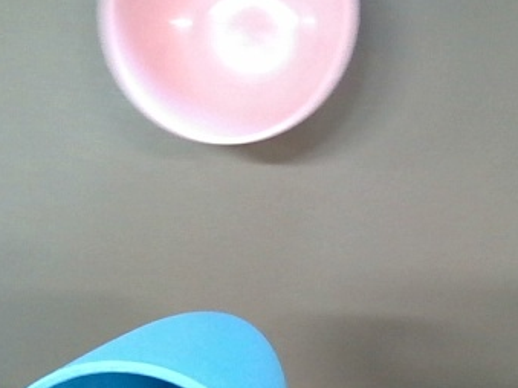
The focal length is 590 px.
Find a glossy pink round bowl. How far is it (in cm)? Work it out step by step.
Position in the image: (228, 9)
Edges: (100, 27), (356, 27)
Size in the image = 356 − 100 = 256 px
Actual size ≈ 13.6 cm
Distance = focal length × actual size / size in the image = 590 × 13.6 / 256 = 31.3 cm
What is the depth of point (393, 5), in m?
0.35
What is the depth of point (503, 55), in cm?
34.8
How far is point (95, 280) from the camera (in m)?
0.40
